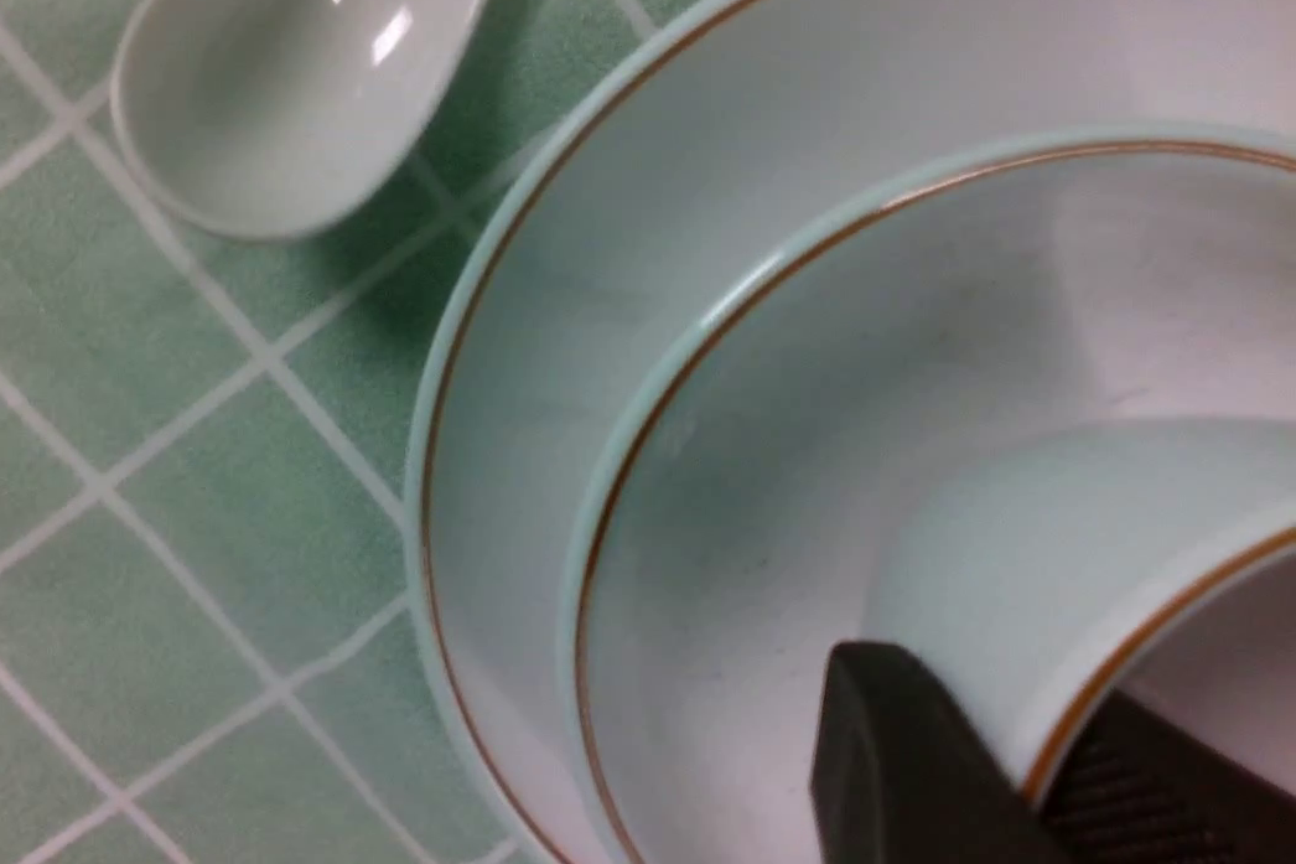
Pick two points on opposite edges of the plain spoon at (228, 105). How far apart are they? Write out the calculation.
Real size ≈ 4.3 cm
Edges: (110, 105), (436, 105)
Size in the image = 436 - 110 = 326 px
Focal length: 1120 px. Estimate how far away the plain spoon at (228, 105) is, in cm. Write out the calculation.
Distance = focal length · real size / size in the image = 1120 · 4.3 / 326 = 14.8 cm
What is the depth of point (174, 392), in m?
0.189
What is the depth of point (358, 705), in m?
0.203
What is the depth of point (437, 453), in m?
0.170
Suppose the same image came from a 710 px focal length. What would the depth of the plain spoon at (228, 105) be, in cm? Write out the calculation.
Distance = focal length · real size / size in the image = 710 · 4.3 / 326 = 9.4 cm
